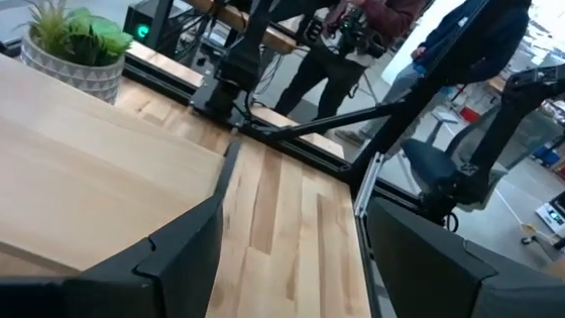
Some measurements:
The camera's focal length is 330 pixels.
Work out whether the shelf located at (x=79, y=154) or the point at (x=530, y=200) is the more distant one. Between the shelf located at (x=79, y=154) and the point at (x=530, y=200), the object deeper in the scene is the point at (x=530, y=200).
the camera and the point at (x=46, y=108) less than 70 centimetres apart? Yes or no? yes
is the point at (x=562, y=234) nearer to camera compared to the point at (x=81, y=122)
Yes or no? no
